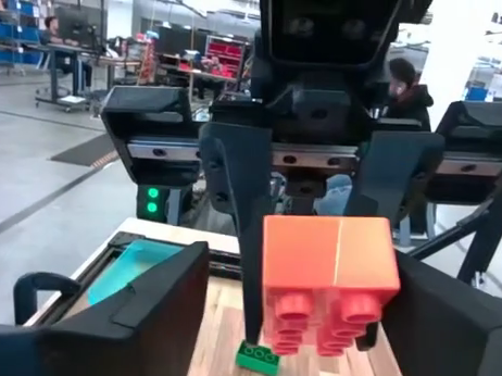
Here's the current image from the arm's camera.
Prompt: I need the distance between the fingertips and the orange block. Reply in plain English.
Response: 25 mm, roughly.

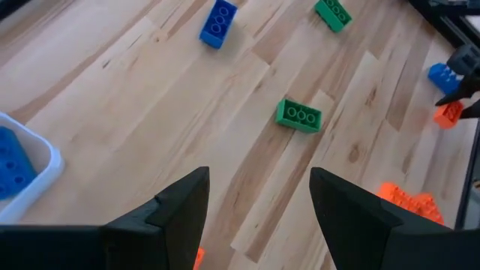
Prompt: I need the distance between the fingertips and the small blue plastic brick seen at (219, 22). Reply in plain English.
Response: 300 mm, roughly.

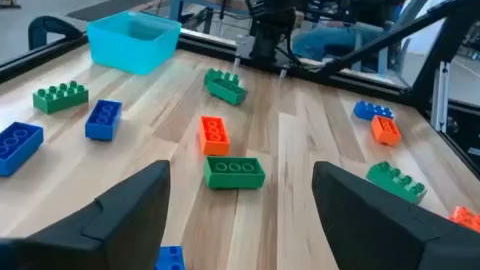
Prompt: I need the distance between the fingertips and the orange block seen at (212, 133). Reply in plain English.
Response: 309 mm, roughly.

